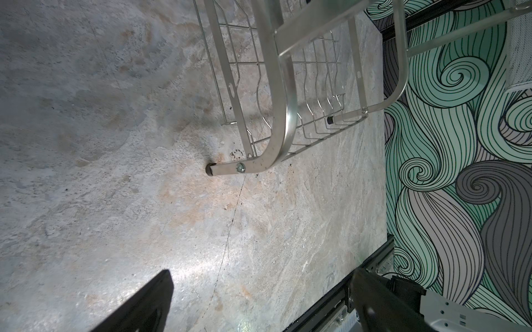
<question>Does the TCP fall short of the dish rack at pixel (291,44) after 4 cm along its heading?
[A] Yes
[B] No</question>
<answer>[A] Yes</answer>
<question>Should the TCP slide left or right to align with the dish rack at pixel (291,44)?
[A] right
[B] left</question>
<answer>[A] right</answer>
